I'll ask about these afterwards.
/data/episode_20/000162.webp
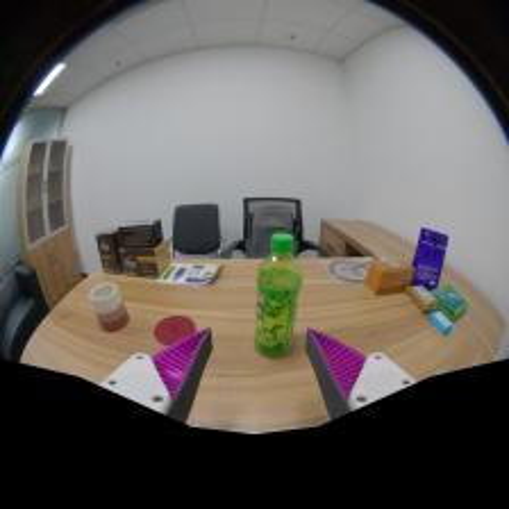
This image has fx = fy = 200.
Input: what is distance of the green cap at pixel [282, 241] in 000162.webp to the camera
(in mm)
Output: 242 mm
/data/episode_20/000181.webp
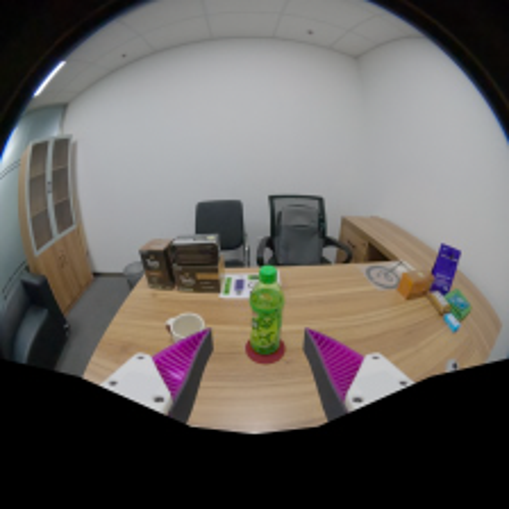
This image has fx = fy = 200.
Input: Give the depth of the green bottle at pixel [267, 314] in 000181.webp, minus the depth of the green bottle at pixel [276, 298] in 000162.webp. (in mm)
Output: 83 mm
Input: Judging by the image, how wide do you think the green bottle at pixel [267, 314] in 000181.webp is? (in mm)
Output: 52 mm
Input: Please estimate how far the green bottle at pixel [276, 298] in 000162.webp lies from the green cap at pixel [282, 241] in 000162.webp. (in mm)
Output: 74 mm
